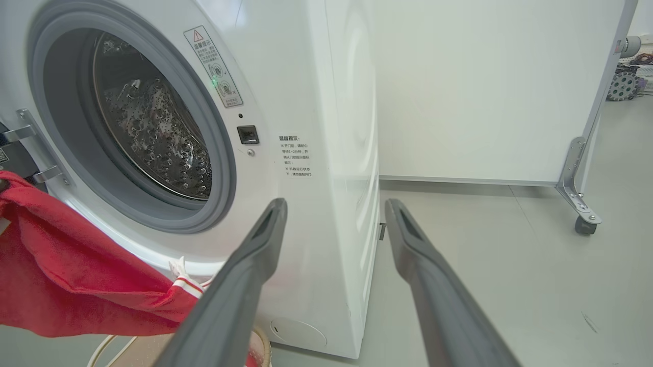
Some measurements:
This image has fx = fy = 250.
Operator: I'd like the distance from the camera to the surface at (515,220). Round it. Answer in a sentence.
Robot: The surface at (515,220) lies at roughly 32 in from the camera.
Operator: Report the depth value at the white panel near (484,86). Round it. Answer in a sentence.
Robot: From the lens, the white panel near (484,86) is about 29 in away.
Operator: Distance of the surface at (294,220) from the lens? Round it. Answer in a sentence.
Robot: The photo places the surface at (294,220) at a depth of 13 in.
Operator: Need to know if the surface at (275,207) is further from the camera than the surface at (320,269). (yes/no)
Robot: no
